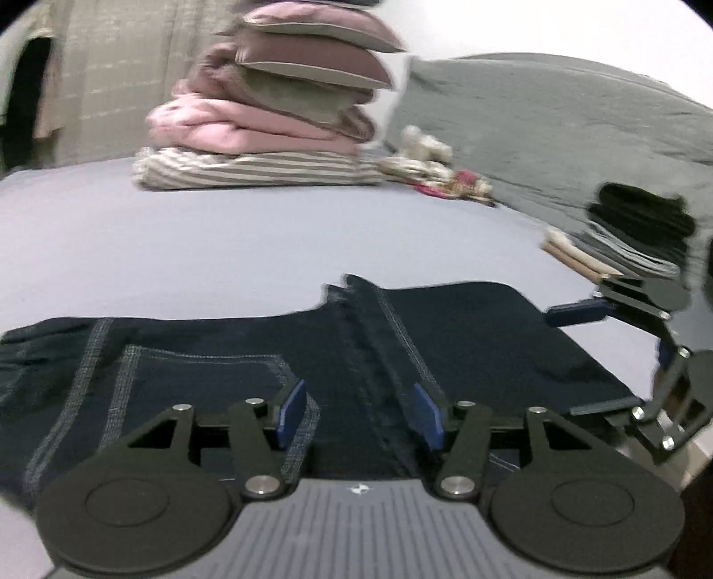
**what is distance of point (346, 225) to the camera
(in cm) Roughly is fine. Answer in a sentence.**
Relative to the camera, point (346, 225) sits at a depth of 57 centimeters.

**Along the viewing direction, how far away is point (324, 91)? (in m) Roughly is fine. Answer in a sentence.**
From where the picture was taken, point (324, 91) is about 0.77 meters away.

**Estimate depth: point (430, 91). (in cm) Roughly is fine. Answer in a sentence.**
In camera coordinates, point (430, 91) has a depth of 138 centimeters.

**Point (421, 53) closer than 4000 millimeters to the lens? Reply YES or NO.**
YES

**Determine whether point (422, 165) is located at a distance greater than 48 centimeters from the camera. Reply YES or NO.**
YES

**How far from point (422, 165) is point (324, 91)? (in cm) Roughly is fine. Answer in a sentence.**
The distance from point (324, 91) to point (422, 165) is 43 centimeters.

